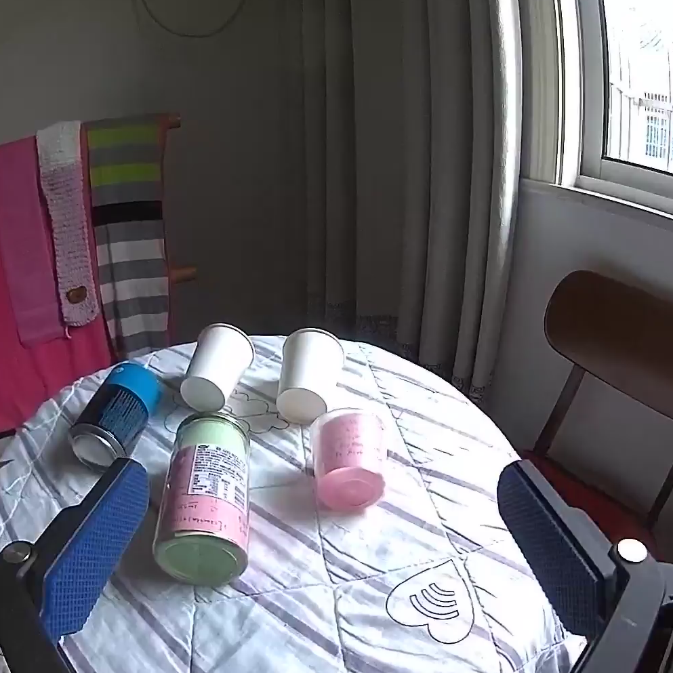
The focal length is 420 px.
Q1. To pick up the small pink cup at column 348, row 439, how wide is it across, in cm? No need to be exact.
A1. 6 cm

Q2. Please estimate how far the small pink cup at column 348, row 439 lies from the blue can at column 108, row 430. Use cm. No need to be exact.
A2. 21 cm

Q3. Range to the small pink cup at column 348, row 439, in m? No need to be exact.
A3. 0.32 m

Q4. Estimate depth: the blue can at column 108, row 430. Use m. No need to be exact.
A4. 0.33 m

